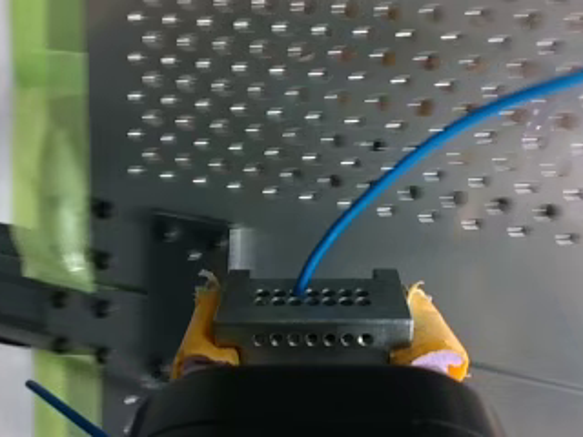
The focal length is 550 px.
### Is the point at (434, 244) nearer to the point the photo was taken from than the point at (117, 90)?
Yes.

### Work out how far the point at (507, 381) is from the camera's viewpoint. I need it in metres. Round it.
0.26

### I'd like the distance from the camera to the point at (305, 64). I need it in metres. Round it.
0.27

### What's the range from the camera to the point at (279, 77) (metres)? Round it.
0.27

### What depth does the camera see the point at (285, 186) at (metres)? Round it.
0.28

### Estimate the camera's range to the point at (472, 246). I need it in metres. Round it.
0.26

